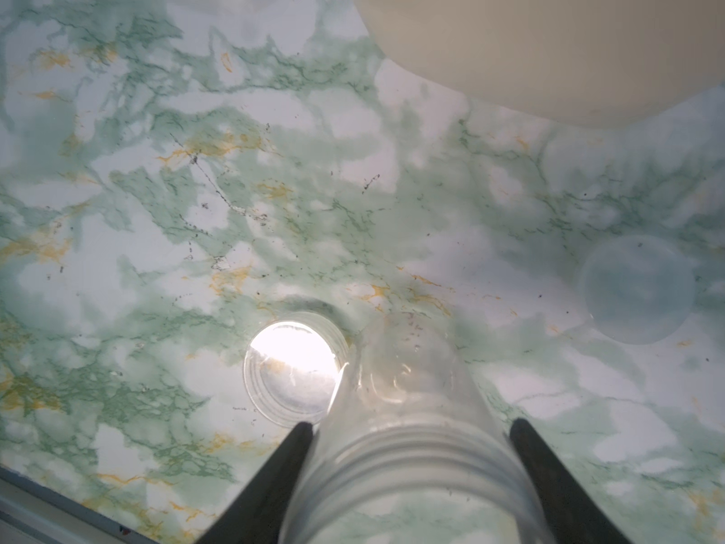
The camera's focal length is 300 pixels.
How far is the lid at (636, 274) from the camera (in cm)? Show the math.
Real size ≈ 5.9 cm
Edge pixels: (636, 236), (638, 344)
Size in pixels = √((638 − 636)² + (344 − 236)²) = 108 px
Distance = focal length × real size / size in pixels = 300 × 5.9 / 108 = 16.4 cm
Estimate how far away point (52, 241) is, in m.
0.22
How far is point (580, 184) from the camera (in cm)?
17.8
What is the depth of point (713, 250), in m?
0.17
